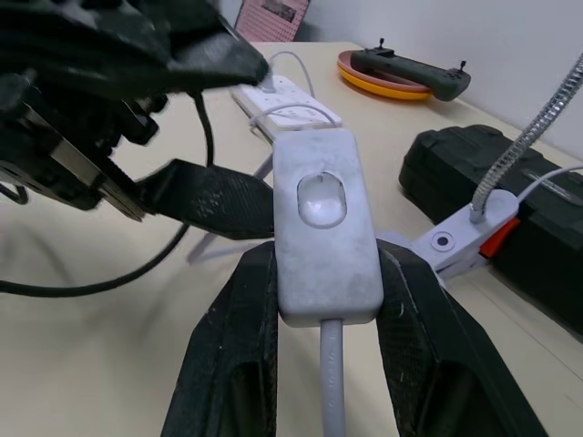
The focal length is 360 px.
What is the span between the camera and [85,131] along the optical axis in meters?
0.117

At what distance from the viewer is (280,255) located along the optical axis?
0.087 m

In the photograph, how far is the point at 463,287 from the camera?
0.300 m

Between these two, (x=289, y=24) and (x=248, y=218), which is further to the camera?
(x=289, y=24)

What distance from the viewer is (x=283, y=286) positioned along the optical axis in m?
0.082

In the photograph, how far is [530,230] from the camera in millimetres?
273

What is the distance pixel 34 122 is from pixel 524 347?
32.2 cm

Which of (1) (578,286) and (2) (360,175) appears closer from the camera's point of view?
(2) (360,175)

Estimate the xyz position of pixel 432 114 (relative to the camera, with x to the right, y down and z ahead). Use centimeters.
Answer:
(24.4, -17.5, 60.0)

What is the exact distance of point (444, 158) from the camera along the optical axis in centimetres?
33.2

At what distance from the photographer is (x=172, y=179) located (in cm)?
15.2

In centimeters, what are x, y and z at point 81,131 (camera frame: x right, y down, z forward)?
(-6.6, -2.8, 11.5)

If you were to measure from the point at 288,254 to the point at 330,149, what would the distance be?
0.033 m

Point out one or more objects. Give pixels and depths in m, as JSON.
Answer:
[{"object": "switch", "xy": [321, 224], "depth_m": 0.089}]

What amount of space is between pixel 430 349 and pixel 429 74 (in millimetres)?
645

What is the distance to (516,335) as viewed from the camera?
0.890 ft

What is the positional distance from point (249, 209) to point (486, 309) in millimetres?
239

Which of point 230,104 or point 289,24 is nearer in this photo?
point 230,104
